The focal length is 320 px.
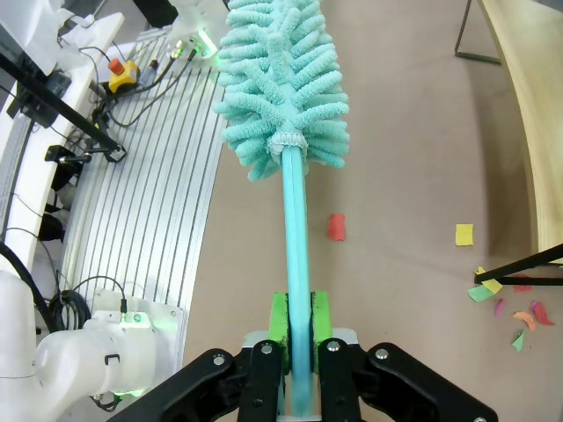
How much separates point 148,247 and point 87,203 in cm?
28.1

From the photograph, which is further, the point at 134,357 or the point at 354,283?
the point at 134,357

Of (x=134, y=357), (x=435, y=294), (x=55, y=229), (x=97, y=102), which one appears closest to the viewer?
(x=435, y=294)

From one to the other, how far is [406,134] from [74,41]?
3.952ft

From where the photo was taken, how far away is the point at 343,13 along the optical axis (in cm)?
52.1

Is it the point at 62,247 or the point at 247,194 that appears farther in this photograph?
the point at 62,247

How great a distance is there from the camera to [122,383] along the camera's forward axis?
0.43m

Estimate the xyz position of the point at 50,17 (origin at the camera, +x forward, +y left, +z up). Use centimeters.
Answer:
(78.3, 80.3, 73.5)

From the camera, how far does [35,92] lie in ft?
1.61

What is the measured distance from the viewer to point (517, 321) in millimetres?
309

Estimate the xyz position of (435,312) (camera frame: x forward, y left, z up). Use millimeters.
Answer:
(356, -204, -116)

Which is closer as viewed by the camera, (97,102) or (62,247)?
(62,247)

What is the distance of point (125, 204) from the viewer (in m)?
0.75

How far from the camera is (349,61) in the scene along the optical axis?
491 millimetres

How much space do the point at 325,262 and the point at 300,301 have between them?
11.72 inches

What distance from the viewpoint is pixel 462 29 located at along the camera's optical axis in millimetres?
419

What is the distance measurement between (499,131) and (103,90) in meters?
1.07

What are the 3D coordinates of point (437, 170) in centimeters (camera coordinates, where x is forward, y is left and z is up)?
(39.8, -22.8, 6.8)

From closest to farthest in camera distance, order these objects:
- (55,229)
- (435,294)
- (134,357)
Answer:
1. (435,294)
2. (134,357)
3. (55,229)

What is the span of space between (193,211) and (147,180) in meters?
0.17

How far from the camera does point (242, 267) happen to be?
1.527ft

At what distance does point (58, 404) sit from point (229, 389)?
0.38 meters

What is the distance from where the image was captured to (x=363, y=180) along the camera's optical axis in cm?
43.3
